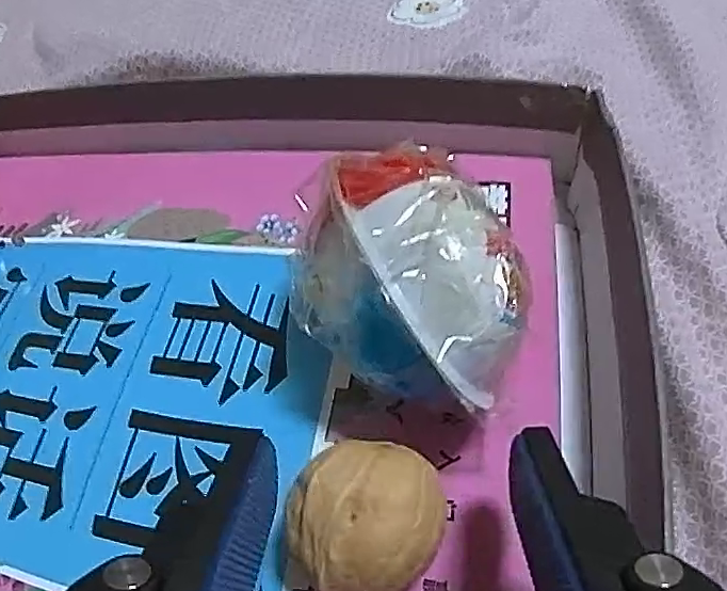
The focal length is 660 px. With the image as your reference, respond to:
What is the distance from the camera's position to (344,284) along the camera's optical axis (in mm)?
139

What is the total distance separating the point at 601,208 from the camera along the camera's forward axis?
7.01 inches

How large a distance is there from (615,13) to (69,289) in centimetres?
25.9

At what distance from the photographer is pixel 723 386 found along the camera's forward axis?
0.499 ft

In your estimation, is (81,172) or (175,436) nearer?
(175,436)

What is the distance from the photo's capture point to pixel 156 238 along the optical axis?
21.2 centimetres

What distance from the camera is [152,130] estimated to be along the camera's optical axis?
0.783ft

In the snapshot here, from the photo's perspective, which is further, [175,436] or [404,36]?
[404,36]

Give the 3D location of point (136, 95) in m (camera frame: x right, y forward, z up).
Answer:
(-0.087, 0.231, 0.075)

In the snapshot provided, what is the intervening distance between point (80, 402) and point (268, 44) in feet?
0.589

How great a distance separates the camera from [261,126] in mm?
231

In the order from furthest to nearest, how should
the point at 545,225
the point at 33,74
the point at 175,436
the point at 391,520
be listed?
the point at 33,74, the point at 545,225, the point at 175,436, the point at 391,520

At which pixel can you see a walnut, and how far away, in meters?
[368, 536], 0.117 meters

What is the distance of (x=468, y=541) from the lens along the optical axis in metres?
0.137

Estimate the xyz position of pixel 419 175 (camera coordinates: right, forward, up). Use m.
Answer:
(0.012, 0.144, 0.027)

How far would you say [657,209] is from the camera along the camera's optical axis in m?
0.194

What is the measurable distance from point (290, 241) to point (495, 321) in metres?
0.091

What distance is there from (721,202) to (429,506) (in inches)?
5.81
